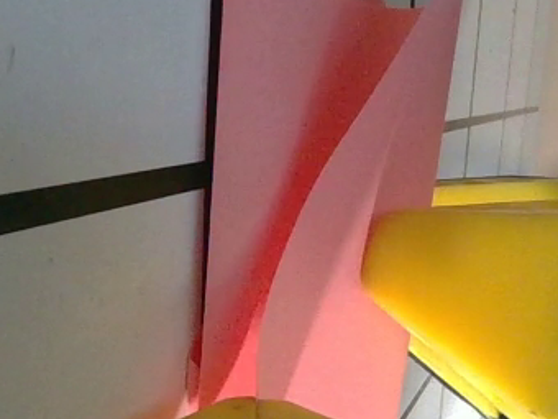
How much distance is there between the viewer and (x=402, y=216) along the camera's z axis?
0.117 meters

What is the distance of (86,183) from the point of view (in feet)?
0.237

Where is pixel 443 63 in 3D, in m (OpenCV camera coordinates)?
(0.034, -0.030, 0.136)

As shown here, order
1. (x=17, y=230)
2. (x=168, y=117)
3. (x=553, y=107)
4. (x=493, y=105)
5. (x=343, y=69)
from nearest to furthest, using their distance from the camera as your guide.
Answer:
(x=17, y=230) < (x=168, y=117) < (x=343, y=69) < (x=493, y=105) < (x=553, y=107)

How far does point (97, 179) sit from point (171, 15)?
0.024 meters

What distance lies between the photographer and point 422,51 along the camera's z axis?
0.131 metres

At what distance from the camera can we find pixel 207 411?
8.5cm

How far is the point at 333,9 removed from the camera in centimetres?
12.4

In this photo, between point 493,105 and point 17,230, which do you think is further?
point 493,105

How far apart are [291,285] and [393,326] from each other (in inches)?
1.40

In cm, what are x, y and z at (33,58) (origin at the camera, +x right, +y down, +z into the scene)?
(-2.4, -1.5, 6.3)

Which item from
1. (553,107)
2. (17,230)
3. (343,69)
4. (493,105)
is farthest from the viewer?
(553,107)

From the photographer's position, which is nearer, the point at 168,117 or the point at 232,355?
the point at 168,117

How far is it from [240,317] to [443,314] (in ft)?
0.107

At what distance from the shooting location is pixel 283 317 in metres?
0.112

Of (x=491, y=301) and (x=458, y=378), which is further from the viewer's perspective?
(x=458, y=378)

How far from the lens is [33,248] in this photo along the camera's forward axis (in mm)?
66

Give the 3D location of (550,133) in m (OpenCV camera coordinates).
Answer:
(0.237, -0.066, 0.580)

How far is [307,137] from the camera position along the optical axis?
119mm

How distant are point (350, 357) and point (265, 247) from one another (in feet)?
0.109

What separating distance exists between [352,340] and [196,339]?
0.039m

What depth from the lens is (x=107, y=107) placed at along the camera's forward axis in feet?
0.241

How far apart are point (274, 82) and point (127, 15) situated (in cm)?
3.8
